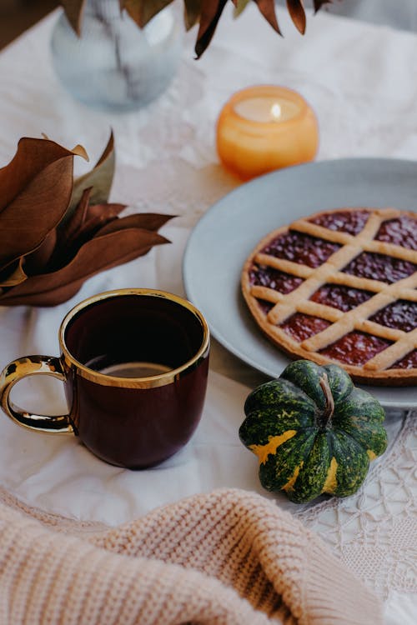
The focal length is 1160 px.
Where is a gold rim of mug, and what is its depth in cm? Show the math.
Position in the image: (134, 380)
Edge pixels: (61, 343), (209, 342)
Span in pixels = √((209 − 61)² + (343 − 342)²) = 148 px
Physical span ≈ 8.8 cm
Distance from the camera = focal length × physical span / span in pixels = 1160 × 8.8 / 148 = 69.0 cm
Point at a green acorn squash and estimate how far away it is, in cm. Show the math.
Position in the image: (314, 432)
Edge pixels: (245, 407), (379, 455)
Span in pixels = √((379 − 245)² + (455 − 407)²) = 142 px
Physical span ≈ 8.8 cm
Distance from the camera = focal length × physical span / span in pixels = 1160 × 8.8 / 142 = 71.9 cm
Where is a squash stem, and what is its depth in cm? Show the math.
Position in the image: (328, 400)
Edge pixels: (325, 373), (326, 427)
Span in pixels = √((326 − 325)² + (427 − 373)²) = 54 px
Physical span ≈ 3.3 cm
Distance from the camera = focal length × physical span / span in pixels = 1160 × 3.3 / 54 = 70.9 cm
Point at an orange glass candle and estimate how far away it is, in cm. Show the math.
Position in the image: (265, 131)
Edge pixels: (217, 143), (316, 118)
Span in pixels = √((316 − 217)² + (143 − 118)²) = 102 px
Physical span ≈ 8.9 cm
Distance from the camera = focal length × physical span / span in pixels = 1160 × 8.9 / 102 = 101.2 cm
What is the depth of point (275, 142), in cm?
99.9
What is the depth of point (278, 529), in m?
0.66
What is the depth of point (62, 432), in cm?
74.6
